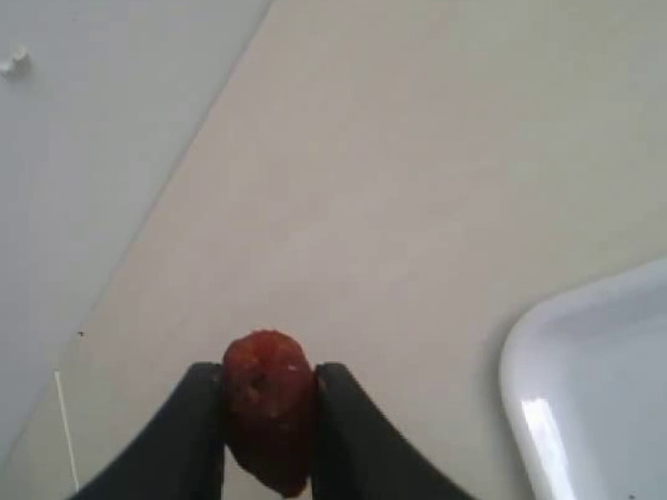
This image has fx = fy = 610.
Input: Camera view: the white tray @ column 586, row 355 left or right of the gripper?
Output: right
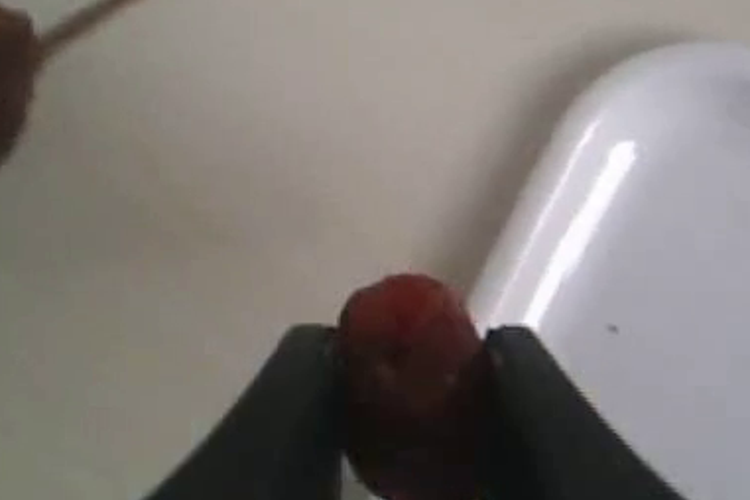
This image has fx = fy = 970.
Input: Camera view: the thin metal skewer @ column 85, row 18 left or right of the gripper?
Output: left
